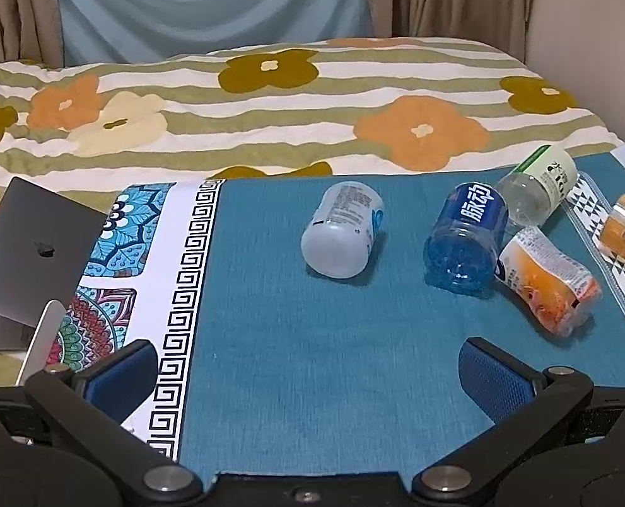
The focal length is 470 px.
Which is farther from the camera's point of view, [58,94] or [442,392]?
[58,94]

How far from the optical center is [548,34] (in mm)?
1245

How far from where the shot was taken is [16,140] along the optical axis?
0.99m

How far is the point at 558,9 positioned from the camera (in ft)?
3.78

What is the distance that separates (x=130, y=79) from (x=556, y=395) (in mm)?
1298

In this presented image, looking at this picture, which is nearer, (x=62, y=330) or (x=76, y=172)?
(x=62, y=330)

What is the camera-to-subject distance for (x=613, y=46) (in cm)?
95.7

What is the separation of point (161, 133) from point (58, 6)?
2.857ft

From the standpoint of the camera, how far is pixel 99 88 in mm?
1136

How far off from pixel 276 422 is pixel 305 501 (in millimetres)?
278

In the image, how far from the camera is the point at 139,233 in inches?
18.69

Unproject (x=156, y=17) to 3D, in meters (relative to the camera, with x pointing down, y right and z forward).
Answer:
(-0.819, -0.547, 1.431)

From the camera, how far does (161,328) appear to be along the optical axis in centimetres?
38.5

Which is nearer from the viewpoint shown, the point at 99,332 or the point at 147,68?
the point at 99,332

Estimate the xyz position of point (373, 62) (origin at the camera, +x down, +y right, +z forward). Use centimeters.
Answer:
(-50.0, 16.0, 115.8)

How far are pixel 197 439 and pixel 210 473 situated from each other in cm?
2.9

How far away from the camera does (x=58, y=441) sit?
0.07 m

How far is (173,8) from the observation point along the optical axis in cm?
141.9

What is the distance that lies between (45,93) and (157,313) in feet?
3.68

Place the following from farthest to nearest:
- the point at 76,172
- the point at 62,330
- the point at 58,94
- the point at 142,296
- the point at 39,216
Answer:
the point at 58,94 → the point at 76,172 → the point at 39,216 → the point at 142,296 → the point at 62,330

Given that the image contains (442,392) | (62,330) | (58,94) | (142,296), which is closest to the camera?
(442,392)

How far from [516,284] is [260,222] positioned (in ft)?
0.84

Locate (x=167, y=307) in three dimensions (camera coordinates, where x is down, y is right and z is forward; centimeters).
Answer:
(4.8, -12.8, 40.3)
